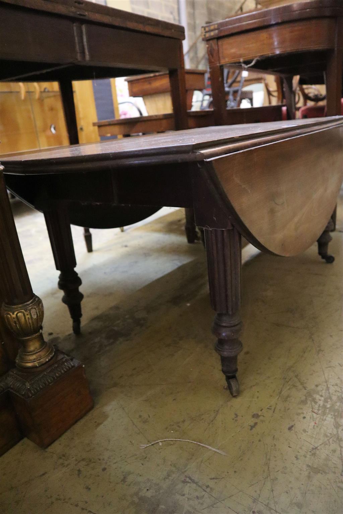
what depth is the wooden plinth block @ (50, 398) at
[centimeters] 128.7 cm or so.
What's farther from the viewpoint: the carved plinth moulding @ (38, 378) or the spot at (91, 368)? The spot at (91, 368), by depth.
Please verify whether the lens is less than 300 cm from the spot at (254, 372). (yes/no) Yes.
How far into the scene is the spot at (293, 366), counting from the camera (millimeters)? 1482 mm.
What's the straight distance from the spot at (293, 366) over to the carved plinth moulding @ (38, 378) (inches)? Roughly 28.0 in.
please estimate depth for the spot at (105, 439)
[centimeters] 129.0 cm from the camera.
